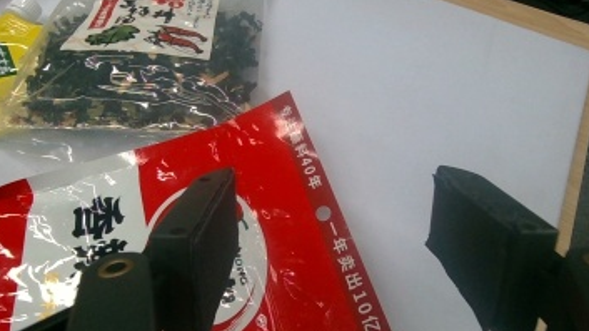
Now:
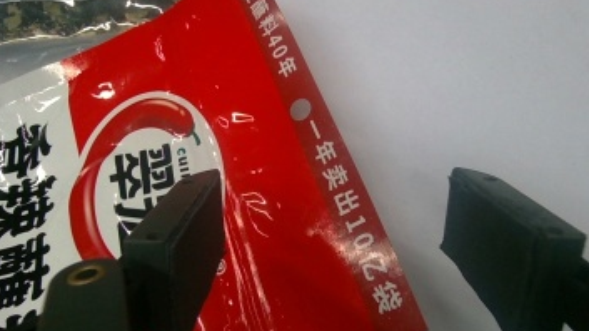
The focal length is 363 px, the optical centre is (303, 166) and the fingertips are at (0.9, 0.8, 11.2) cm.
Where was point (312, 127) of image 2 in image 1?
[331, 227]
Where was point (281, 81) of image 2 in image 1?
[310, 191]
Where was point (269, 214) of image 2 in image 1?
[297, 285]
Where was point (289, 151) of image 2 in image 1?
[314, 242]
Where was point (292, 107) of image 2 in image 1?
[318, 211]
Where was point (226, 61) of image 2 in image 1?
[268, 169]
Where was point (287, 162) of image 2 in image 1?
[312, 250]
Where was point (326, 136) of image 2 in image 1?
[341, 234]
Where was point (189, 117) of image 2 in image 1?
[239, 208]
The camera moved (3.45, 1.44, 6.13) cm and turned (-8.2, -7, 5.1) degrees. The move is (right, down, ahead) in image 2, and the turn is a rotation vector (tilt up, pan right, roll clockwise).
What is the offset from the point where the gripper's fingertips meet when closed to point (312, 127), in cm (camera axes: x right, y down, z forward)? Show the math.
In image 1: (331, 227)
Lens distortion: small
Without the rotation = (331, 227) rotated by (8.2, 7, -5.1) degrees = (379, 170)
Shift in x = 379 - 312 = 67 px
Pixels from centre = 379 - 303 = 76 px
Depth = (focal length * move right - pixels from centre * move ahead) / shift = (363 * 3.45 - 76 * 6.13) / 67 = (1252.35 - 465.88) / 67 = 786.47 / 67 = 11.7 cm
Right of the camera = (x - centre x) * depth / focal length = (312 - 303) * 11.7 / 363 = 0.3 cm
Down from the camera = (y - centre y) * depth / focal length = (127 - 166) * 11.7 / 363 = -1.3 cm
Offset = (right, down, depth) - fingertips = (0.3, -1.3, 11.7) - (0.9, 0.8, 11.2) = (-0.6, -2.1, 0.5) cm
Between the fingers? no
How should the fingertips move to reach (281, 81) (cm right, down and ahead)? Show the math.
In image 1: (310, 191)
Lens distortion: small
Without the rotation = (310, 191) rotated by (8.2, 7, -5.1) degrees = (355, 136)
Shift in x = 355 - 281 = 74 px
Pixels from centre = 355 - 303 = 52 px
Depth = (focal length * move right - pixels from centre * move ahead) / shift = (363 * 3.45 - 52 * 6.13) / 74 = (1252.35 - 318.76) / 74 = 933.59 / 74 = 12.6 cm
Right of the camera = (x - centre x) * depth / focal length = (281 - 303) * 12.6 / 363 = -0.8 cm
Down from the camera = (y - centre y) * depth / focal length = (81 - 166) * 12.6 / 363 = -3.0 cm
Offset = (right, down, depth) - fingertips = (-0.8, -3.0, 12.6) - (0.9, 0.8, 11.2) = (-1.7, -3.8, 1.4) cm
Between the fingers? no
